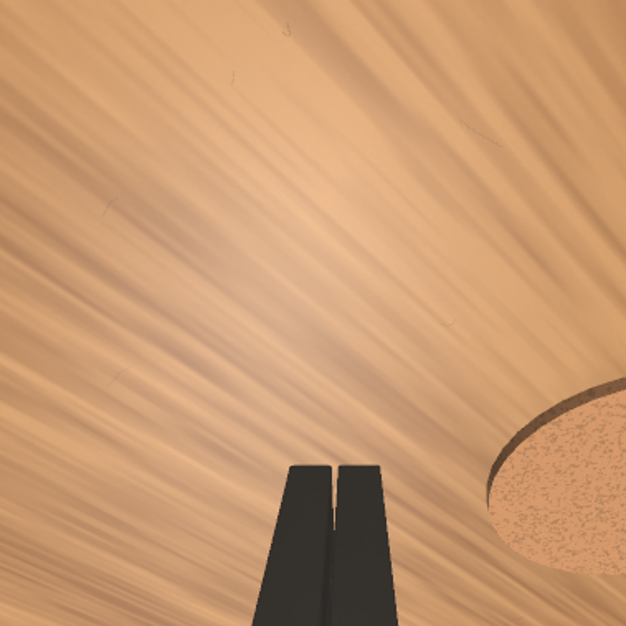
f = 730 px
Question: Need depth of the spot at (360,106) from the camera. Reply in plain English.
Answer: Looking through the camera, the spot at (360,106) is about 138 millimeters away.

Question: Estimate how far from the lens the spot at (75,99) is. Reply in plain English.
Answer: Relative to the camera, the spot at (75,99) sits at a depth of 139 millimeters.

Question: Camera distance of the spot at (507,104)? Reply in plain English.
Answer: Along the camera's viewing axis, the spot at (507,104) is 137 millimeters out.

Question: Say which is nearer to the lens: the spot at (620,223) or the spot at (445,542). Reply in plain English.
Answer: For the spot at (620,223) versus the spot at (445,542), closer to the camera is the spot at (620,223).

